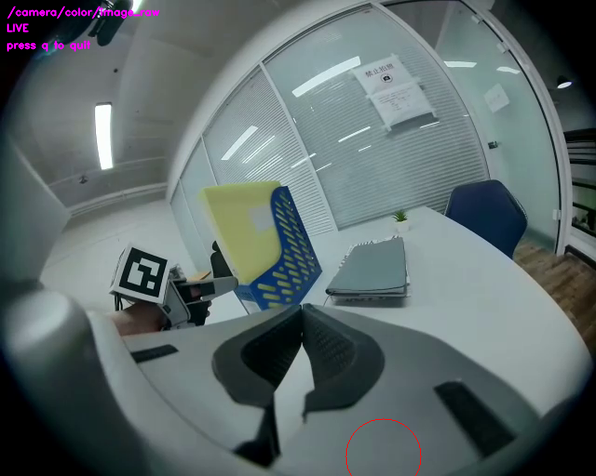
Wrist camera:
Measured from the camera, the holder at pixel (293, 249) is 0.373m away.
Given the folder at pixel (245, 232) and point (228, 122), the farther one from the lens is point (228, 122).
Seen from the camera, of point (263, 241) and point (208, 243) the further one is point (208, 243).
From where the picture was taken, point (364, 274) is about 0.267m away.
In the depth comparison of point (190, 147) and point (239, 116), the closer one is point (239, 116).
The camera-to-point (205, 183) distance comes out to 1.509m.
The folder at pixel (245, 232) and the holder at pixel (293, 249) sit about 0.141m from each other.
